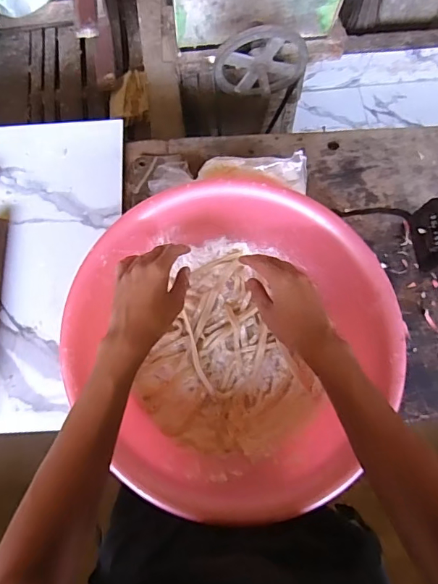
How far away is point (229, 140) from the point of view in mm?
773

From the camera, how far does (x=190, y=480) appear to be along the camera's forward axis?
1.870 ft

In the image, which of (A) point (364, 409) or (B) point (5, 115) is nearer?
(A) point (364, 409)

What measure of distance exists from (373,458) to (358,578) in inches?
4.03

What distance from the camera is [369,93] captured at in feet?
5.742

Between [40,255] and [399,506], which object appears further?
[40,255]

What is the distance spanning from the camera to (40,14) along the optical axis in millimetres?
1149

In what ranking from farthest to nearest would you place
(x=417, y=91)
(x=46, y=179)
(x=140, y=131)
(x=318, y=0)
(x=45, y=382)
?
(x=417, y=91), (x=140, y=131), (x=318, y=0), (x=46, y=179), (x=45, y=382)

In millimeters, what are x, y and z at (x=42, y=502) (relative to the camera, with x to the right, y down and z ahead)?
(-149, 176, 397)

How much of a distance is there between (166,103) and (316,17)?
1.241 feet

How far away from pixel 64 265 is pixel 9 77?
84.8 cm

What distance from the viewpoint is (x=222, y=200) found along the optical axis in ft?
2.114

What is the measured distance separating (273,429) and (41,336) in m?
0.359

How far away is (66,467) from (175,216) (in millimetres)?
353

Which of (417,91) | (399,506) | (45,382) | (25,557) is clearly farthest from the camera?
(417,91)

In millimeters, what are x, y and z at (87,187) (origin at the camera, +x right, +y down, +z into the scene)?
(-216, -172, 734)

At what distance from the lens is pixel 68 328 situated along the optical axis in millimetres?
573

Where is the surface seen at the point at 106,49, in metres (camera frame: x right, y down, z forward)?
(-0.298, -0.640, 1.153)

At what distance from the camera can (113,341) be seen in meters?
0.477

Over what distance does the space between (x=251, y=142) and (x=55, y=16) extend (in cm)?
78.6

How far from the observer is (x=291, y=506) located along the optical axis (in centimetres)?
53.7

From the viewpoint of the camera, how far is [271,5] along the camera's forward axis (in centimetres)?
92.3

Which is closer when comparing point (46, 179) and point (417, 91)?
point (46, 179)
